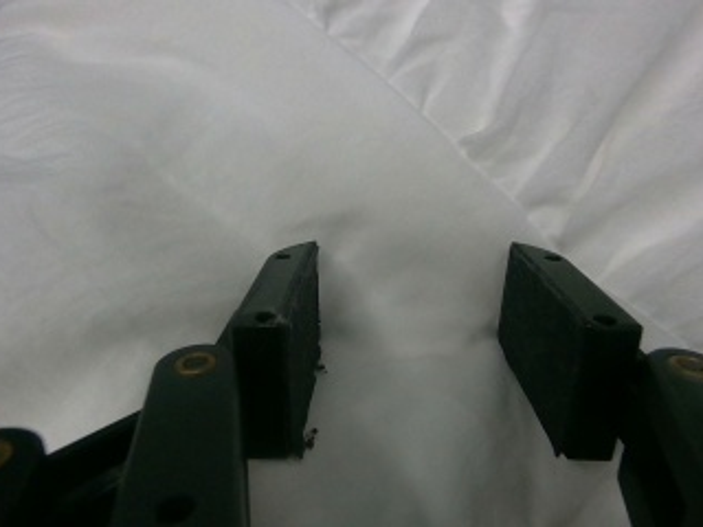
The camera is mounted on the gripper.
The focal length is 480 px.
1. From this vantage point, how far off is the surface at (403, 249) in mm?
117
2. Given 80 millimeters, is the surface at (506, 249) nearer the camera than that?
No
3. For the surface at (565, 247) and the surface at (148, 161), which is farther from the camera?
surface at (148, 161)
4. From the camera, how far is the surface at (614, 165) in mm?
113
5. Estimate the true distance between the surface at (403, 249) and the surface at (642, 304). [mm]
55
6. Which one is less deep in the scene, the surface at (642, 304) or the surface at (225, 249)?
surface at (642, 304)
7. Next, the distance between the surface at (148, 161) and the surface at (506, 249). [mm]
108
